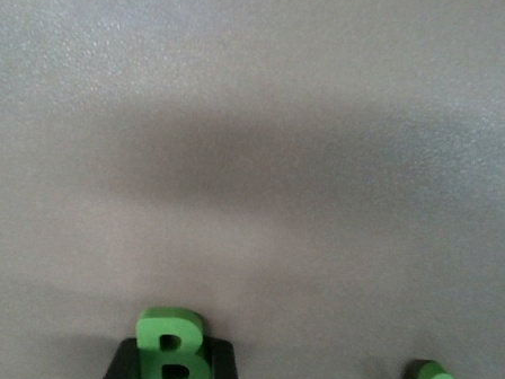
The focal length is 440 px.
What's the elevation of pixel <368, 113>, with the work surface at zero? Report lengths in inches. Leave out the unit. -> 0.0
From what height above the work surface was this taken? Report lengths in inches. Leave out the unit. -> 5.4
